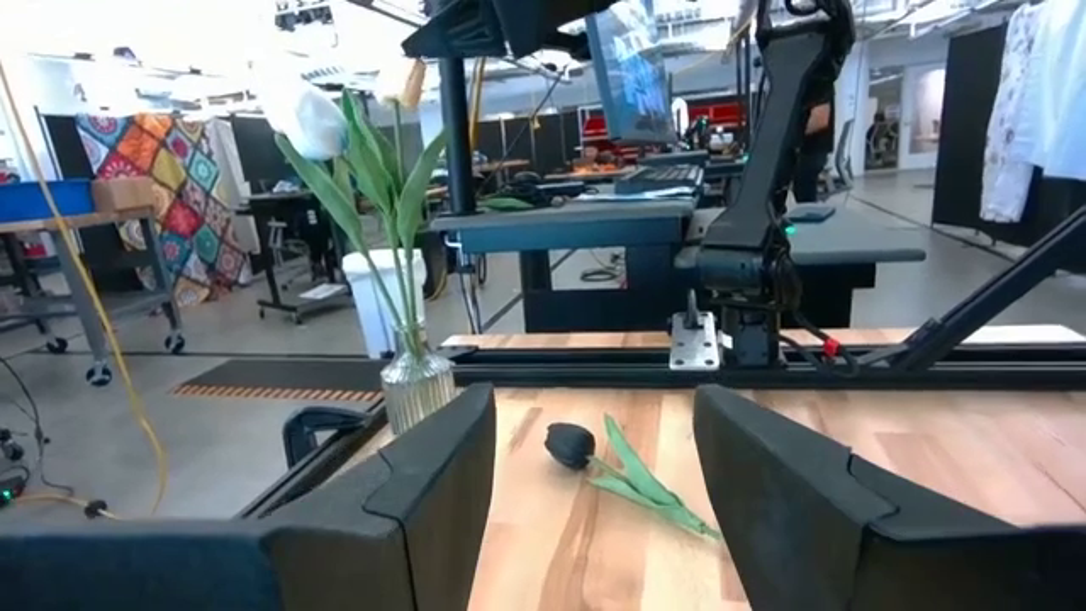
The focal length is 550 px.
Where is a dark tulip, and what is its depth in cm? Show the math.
Location: (570, 445)
Edges: (545, 446), (594, 446)
Apparent size = 594 - 545 = 49 px
Real size ≈ 4.0 cm
Depth = focal length · real size / apparent size = 550 · 4.0 / 49 = 44.9 cm
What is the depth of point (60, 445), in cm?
248.7
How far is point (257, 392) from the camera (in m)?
2.868
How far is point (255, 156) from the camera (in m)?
4.011
